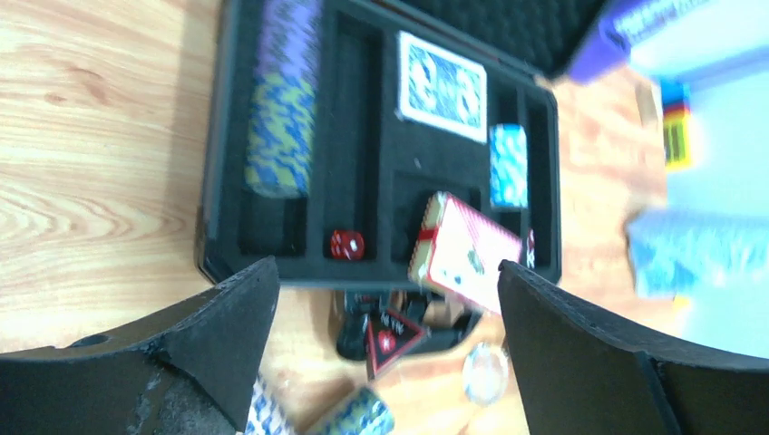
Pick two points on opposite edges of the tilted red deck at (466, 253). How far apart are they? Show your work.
Actual size ≈ 7.1 cm
Opposite edges: (446, 297), (484, 215)
Apparent size = sqrt((484 - 446)^2 + (297 - 215)^2) = 90 px
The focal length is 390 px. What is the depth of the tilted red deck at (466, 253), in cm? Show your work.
Distance from the camera = focal length * actual size / apparent size = 390 * 7.1 / 90 = 30.8 cm
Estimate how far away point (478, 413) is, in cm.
38.5
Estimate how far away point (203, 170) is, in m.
0.262
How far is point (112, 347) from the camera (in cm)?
6.7
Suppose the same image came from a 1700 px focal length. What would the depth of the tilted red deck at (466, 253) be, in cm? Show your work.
Distance from the camera = focal length * actual size / apparent size = 1700 * 7.1 / 90 = 134.1 cm
